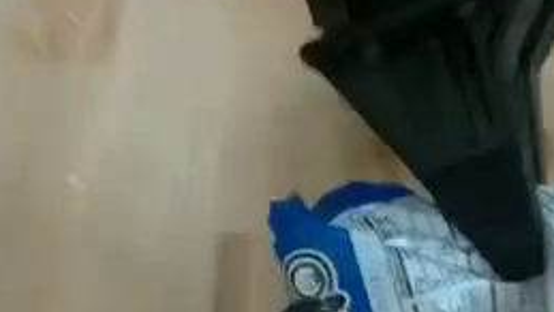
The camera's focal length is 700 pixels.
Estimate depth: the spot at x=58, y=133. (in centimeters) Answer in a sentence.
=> From the viewpoint of this photo, the spot at x=58, y=133 is 26 centimeters away.
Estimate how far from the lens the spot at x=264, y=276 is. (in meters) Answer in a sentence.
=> The distance from the camera to the spot at x=264, y=276 is 0.23 meters.
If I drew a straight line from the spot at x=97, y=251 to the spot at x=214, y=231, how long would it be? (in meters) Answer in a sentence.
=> Measured point to point, the spot at x=97, y=251 and the spot at x=214, y=231 are 0.04 meters apart.
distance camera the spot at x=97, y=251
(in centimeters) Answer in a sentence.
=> The z-distance from the camera to the spot at x=97, y=251 is 23 centimeters.
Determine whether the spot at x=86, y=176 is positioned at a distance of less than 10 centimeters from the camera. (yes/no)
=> No.
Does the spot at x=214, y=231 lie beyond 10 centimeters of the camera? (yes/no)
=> Yes.
